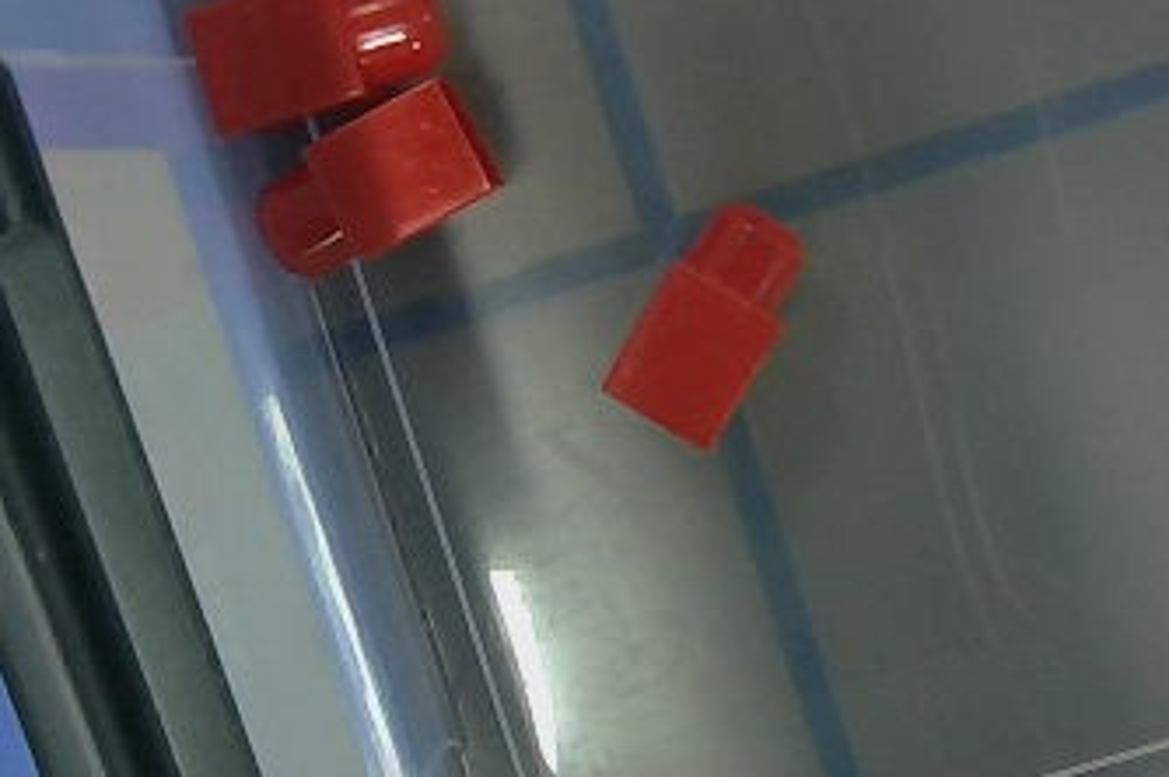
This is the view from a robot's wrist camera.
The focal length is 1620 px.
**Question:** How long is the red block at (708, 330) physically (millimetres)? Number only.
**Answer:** 56

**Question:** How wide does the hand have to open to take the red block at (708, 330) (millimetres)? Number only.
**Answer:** 30

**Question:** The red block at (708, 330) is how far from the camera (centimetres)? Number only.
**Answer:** 38.9

